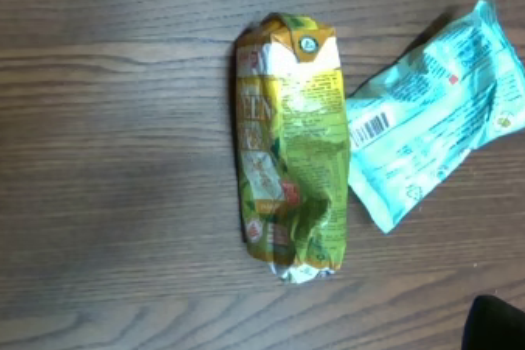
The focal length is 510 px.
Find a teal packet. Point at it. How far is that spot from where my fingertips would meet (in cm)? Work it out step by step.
Where the fingertips would meet: pixel (185, 323), depth ≈ 9.5 cm
Teal packet: pixel (452, 98), depth ≈ 29.5 cm
Ahead = object depth - fingertip depth = 29.5 - 9.5 = 20.0 cm
Right of the fingertips ≈ 15.5 cm
Down from the fingertips ≈ -6.1 cm
Total distance = sqrt(ahead^2 + right^2 + down^2) = sqrt(20.0^2 + 15.5^2 + (-6.1)^2) = 26.0 cm
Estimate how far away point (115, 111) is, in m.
0.30
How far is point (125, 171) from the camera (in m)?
0.30
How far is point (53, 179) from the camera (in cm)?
29.6
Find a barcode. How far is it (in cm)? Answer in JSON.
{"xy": [376, 126], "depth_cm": 29.4}
